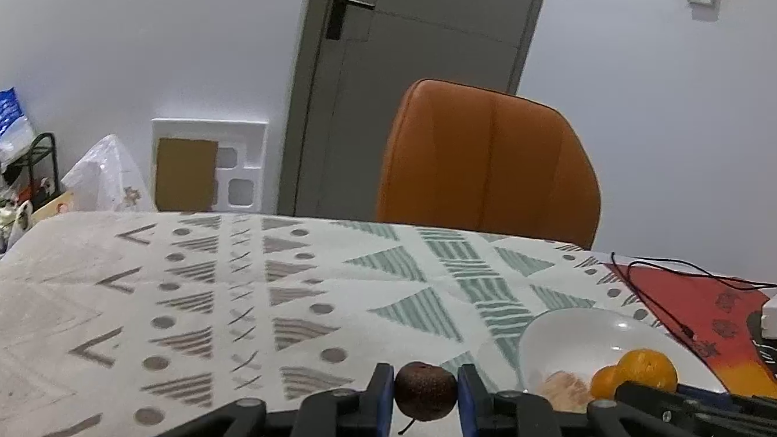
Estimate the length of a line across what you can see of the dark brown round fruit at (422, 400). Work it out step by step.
Real span: about 1.9 cm
Endpoints: (418, 420), (431, 365)
Span in the image = sqrt((431 - 418)^2 + (420 - 365)^2) = 57 px
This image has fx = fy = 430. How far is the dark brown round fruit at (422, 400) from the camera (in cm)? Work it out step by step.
Distance from the camera = focal length * real span / span in the image = 430 * 1.9 / 57 = 14.3 cm
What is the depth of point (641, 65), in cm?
101.6
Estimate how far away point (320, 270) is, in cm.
37.5
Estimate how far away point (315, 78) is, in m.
1.41
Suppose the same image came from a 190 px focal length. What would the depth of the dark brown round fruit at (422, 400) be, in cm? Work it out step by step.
Distance from the camera = focal length * real span / span in the image = 190 * 1.9 / 57 = 6.3 cm
